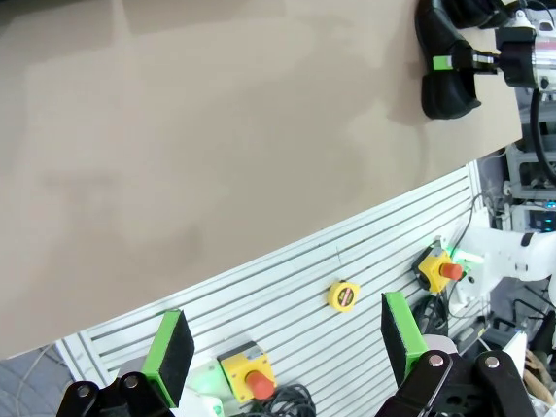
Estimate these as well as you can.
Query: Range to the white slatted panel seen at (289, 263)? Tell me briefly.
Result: The white slatted panel seen at (289, 263) lies at roughly 0.63 m from the camera.
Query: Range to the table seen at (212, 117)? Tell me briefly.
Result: The table seen at (212, 117) lies at roughly 0.41 m from the camera.
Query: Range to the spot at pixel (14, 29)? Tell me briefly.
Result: The spot at pixel (14, 29) lies at roughly 0.28 m from the camera.
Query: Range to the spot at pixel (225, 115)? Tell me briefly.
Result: The spot at pixel (225, 115) lies at roughly 0.41 m from the camera.
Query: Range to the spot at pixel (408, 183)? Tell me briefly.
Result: The spot at pixel (408, 183) lies at roughly 0.57 m from the camera.
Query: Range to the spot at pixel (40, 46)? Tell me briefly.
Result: The spot at pixel (40, 46) lies at roughly 0.30 m from the camera.
